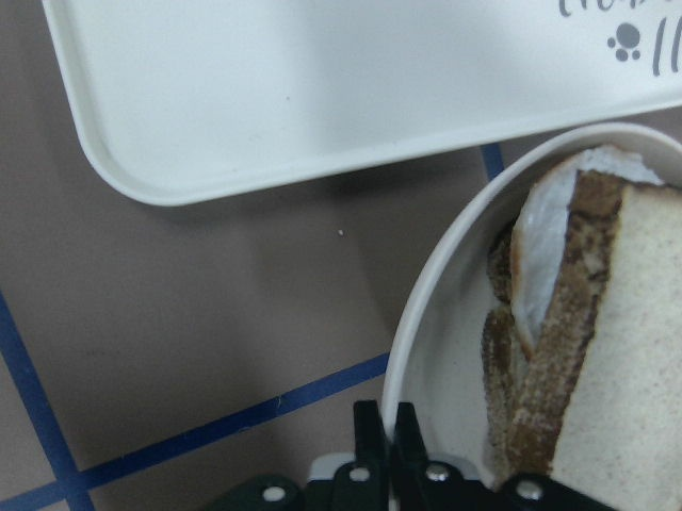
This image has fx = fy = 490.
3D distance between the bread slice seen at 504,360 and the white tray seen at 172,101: 17.2 centimeters.
